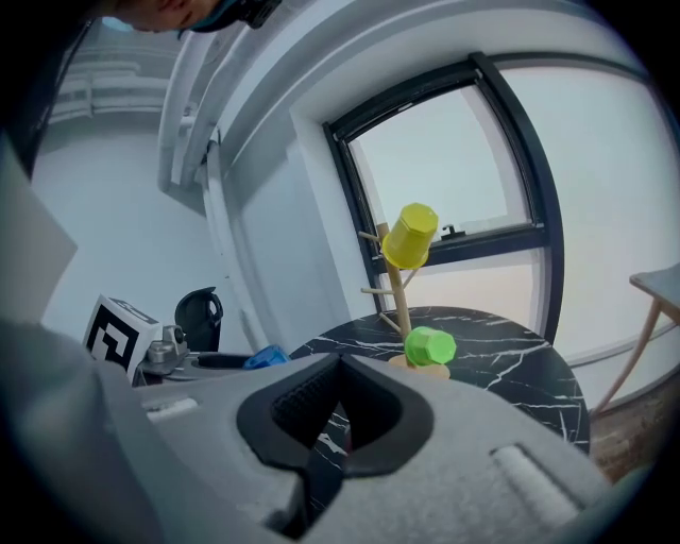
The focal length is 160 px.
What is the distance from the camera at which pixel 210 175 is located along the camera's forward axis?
0.773 meters

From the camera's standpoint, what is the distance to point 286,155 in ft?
2.177

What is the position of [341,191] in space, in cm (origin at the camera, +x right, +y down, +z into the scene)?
(0.1, -43.8, 81.0)

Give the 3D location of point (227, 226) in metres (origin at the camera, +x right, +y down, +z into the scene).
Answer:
(-0.711, -0.289, 0.862)

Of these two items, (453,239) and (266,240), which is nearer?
(453,239)

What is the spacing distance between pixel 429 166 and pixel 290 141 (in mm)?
680

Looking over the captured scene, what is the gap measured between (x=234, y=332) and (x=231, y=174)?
120.6 cm

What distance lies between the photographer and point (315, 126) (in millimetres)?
702

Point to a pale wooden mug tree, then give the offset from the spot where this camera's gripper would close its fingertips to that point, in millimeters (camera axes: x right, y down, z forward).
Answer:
(400, 298), offset (112, -8, 169)

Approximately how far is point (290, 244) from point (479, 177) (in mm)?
987

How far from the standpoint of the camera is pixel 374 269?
0.882 meters

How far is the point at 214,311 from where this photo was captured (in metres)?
0.650

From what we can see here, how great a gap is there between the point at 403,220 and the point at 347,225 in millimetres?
651

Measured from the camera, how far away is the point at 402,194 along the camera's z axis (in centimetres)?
77.1

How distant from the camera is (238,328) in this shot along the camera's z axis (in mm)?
962

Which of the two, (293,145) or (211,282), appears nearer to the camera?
(293,145)

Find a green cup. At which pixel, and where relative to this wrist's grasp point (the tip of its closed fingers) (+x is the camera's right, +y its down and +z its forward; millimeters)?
[429, 346], offset (136, 55, 98)

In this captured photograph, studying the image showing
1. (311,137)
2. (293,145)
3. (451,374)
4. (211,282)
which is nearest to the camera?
(451,374)

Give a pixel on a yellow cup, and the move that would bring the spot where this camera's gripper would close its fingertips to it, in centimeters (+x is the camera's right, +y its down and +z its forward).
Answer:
[409, 237], offset (8.9, -9.5, 7.5)

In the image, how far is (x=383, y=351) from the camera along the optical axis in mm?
440
